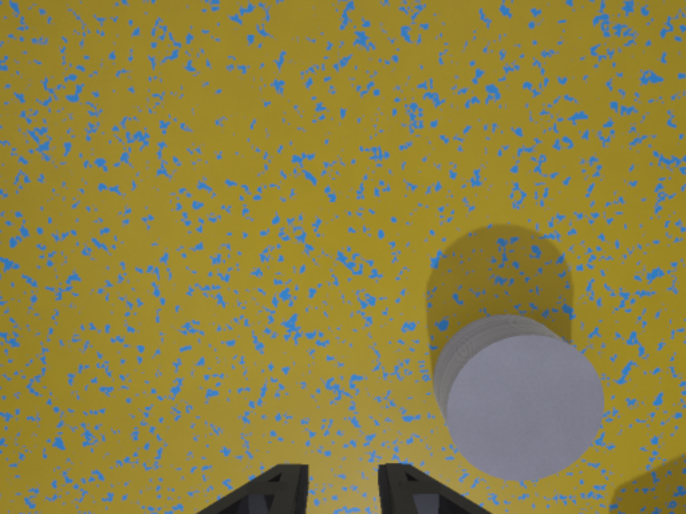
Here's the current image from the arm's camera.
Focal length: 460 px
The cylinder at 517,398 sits 15 centimeters from the camera.
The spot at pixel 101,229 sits 16 centimeters from the camera.
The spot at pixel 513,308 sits 17 centimeters from the camera.
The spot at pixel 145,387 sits 17 centimeters from the camera.
